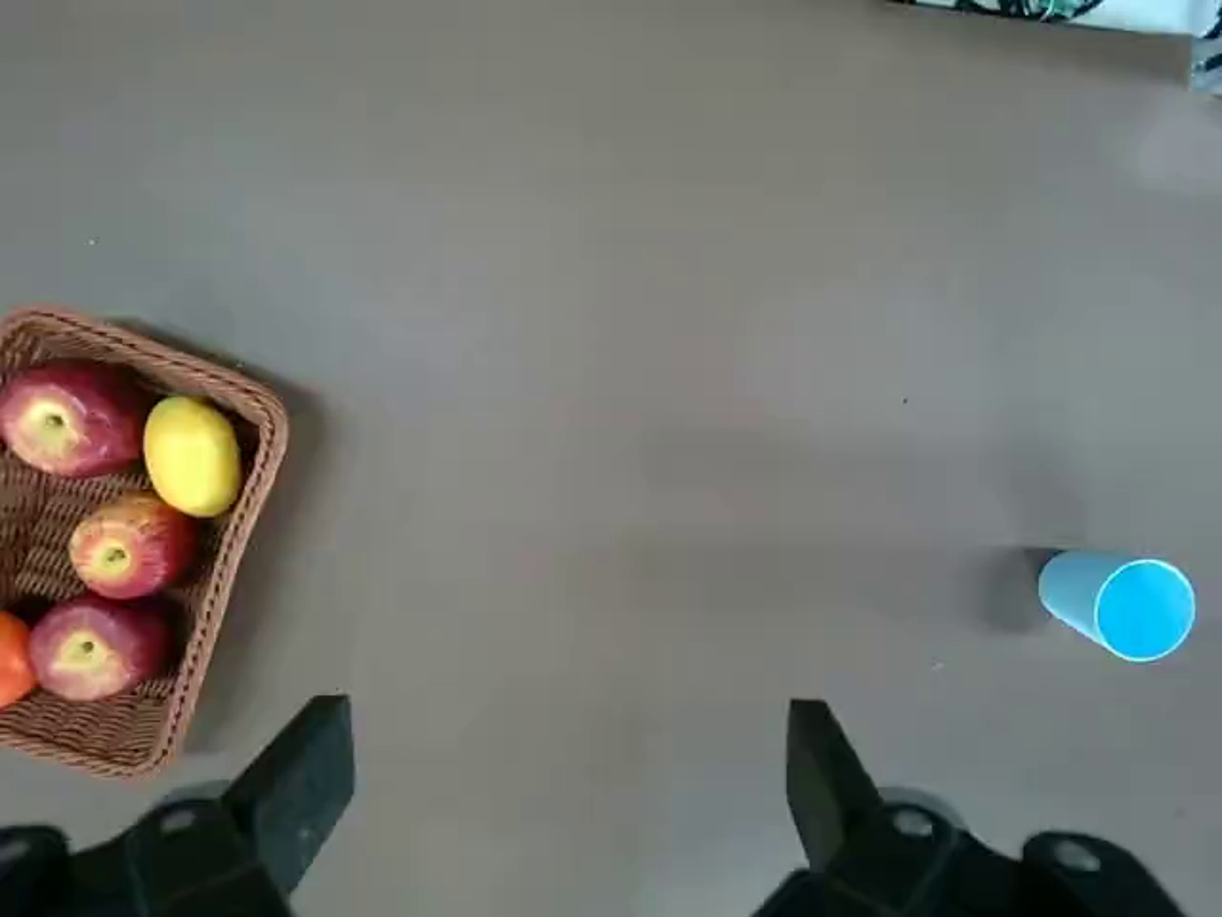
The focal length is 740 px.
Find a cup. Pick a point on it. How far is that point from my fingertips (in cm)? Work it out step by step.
Where the fingertips would meet: at (575, 709), depth ≈ 15.6 cm
Cup: at (1121, 606), depth ≈ 55.6 cm
Ahead = object depth - fingertip depth = 55.6 - 15.6 = 40.0 cm
Right of the fingertips ≈ 39.3 cm
Down from the fingertips ≈ 5.4 cm
Straight-line distance = sqrt(ahead^2 + right^2 + down^2) = sqrt(40.0^2 + 39.3^2 + 5.4^2) = 56.3 cm
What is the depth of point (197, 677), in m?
0.511
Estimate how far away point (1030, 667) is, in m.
0.628
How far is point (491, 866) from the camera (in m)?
0.607
